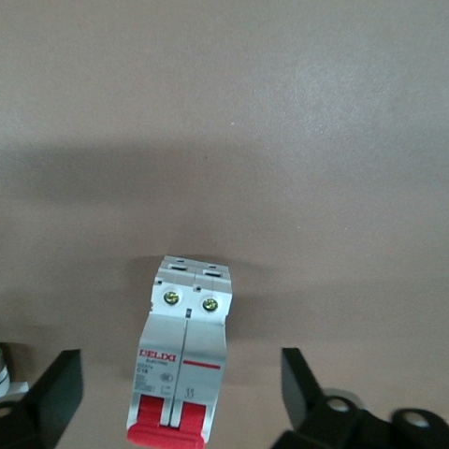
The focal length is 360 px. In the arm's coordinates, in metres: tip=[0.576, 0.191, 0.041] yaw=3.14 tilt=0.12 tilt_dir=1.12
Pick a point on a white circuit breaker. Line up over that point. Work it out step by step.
White circuit breaker: pixel (181, 355)
Going straight down, the gripper lands at: (181, 357)
Gap right in the image ~ 0.001 m
Gap up in the image ~ 0.009 m
Image right, in the arm's axes = (cos(yaw), sin(yaw)) = (cos(3.14), sin(3.14)) = (-1.000, 0.002)
Image up, in the arm's axes = (-sin(yaw), cos(yaw)) = (-0.002, -1.000)
Move = gap right * image right + gap up * image up = 0.001 * (-1.000, 0.002) + 0.009 * (-0.002, -1.000) = (-0.001, -0.009) m
Target = tip + move = (0.576, 0.191) + (-0.001, -0.009) = (0.575, 0.182) m
Distance to move = sqrt((-0.001)**2 + (-0.009)**2) = 0.009 m
Already lined up (within 0.02 m)? 0.009 < 0.02, so yes
